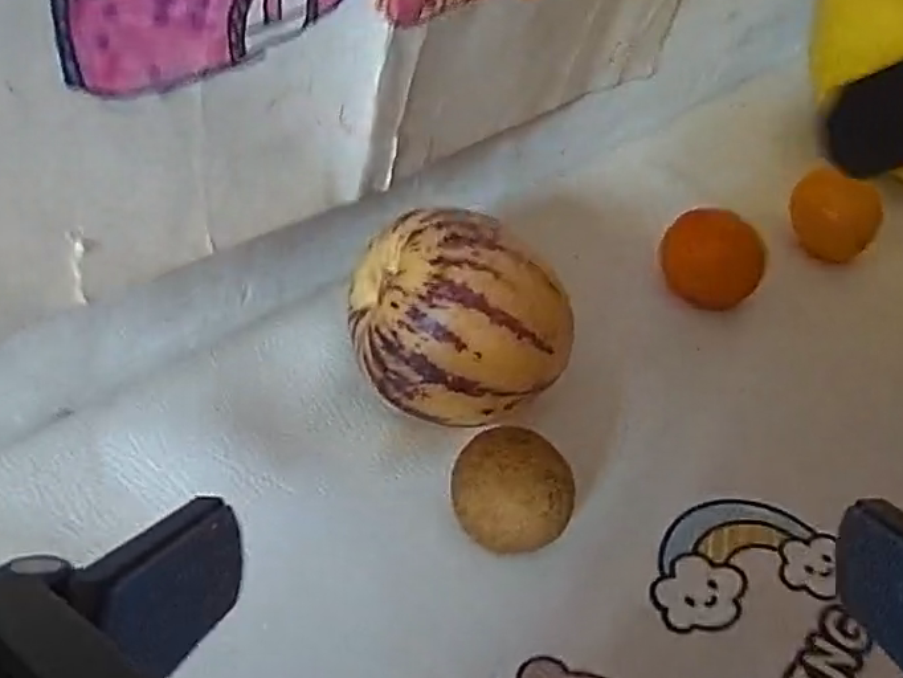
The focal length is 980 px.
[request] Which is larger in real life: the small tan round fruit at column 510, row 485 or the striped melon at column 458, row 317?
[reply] the striped melon
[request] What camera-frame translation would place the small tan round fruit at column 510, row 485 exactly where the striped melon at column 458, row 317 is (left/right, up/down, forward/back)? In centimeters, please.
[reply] left 1.1 centimeters, up 3.5 centimeters, forward 1.0 centimeters
